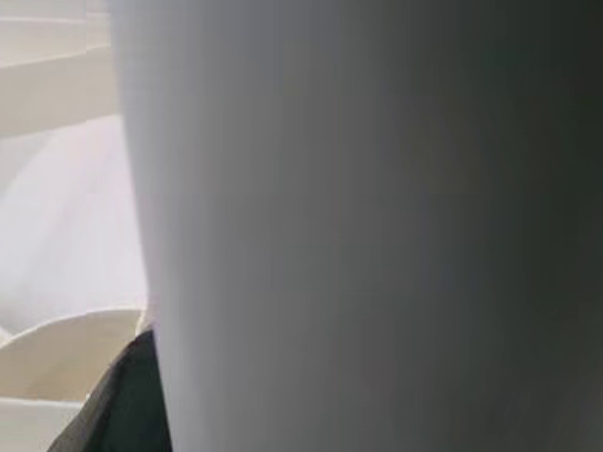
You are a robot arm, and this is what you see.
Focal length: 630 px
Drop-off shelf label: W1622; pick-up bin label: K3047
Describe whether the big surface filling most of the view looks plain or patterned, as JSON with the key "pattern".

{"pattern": "plain"}

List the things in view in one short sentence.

A large blurry grey surface, some pale white and beige curved shapes, and a dark object at the bottom left.

So how far away from us is the point at <237, 346> in this picture in millimetres? Just the number.

54

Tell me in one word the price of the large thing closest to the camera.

Unknown

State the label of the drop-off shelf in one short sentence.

The drop-off shelf label is W1622.

